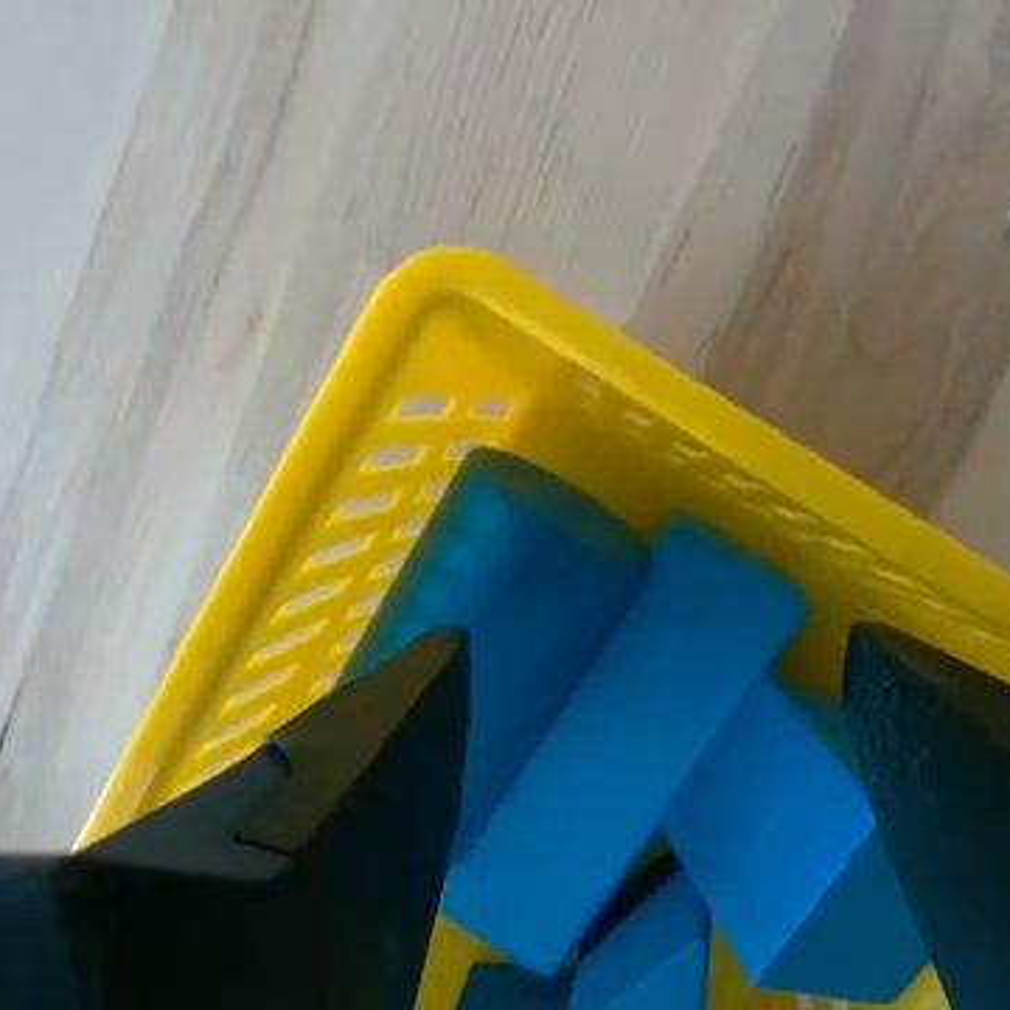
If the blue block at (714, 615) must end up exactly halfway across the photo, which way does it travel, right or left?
Left
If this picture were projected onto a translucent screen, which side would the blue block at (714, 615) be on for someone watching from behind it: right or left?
Left
